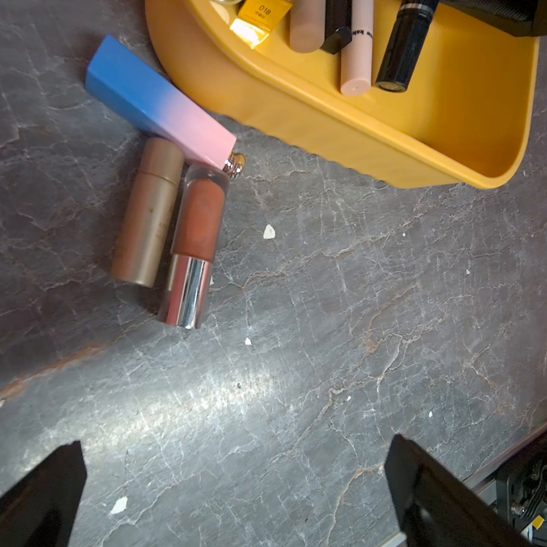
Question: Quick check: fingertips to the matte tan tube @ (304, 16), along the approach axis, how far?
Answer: approx. 161 millimetres

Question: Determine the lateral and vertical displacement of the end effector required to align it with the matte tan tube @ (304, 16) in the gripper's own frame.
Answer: right 39 millimetres, up 129 millimetres

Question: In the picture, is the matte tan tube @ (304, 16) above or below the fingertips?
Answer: above

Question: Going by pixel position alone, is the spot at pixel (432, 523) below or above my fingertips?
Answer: below

